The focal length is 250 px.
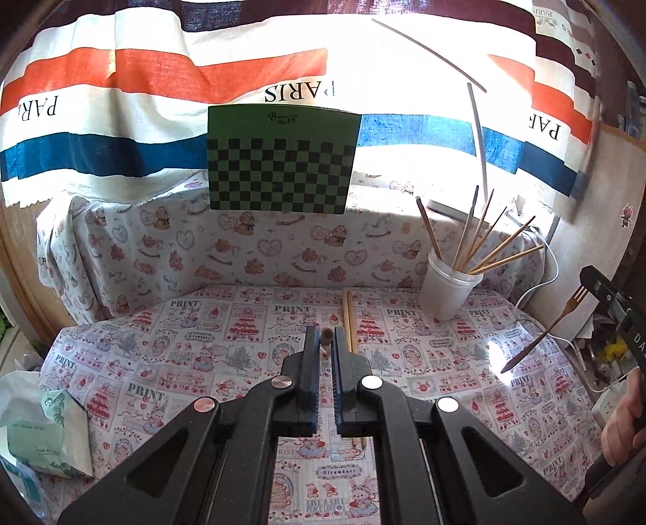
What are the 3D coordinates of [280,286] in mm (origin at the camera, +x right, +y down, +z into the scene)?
(-68, 27, 403)

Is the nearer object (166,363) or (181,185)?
(166,363)

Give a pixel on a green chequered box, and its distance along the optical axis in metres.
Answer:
[278, 162], 0.262 metres

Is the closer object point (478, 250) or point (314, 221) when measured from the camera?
point (314, 221)

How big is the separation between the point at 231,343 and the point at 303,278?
158mm

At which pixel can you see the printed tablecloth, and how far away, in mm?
(202, 355), 272 mm

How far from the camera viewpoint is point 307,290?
398 millimetres

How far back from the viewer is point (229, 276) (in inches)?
14.87

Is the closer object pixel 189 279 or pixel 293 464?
pixel 293 464

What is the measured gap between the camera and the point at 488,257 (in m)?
0.329

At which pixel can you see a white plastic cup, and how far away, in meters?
(445, 294), 0.346 meters

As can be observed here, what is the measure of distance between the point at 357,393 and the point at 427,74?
0.471m

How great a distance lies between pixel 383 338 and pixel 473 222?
0.250 meters

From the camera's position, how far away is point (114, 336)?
0.262 meters

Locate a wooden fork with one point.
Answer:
(545, 331)

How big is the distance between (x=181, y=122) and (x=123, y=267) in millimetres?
267

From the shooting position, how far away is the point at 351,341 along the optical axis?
318mm

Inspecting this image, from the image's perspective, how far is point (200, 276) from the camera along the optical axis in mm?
366

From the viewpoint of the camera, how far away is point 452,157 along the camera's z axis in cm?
39.8

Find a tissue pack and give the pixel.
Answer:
[44, 432]

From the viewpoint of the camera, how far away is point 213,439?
0.168ft

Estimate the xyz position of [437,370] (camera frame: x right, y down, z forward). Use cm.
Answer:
(15.9, 13.7, 29.4)
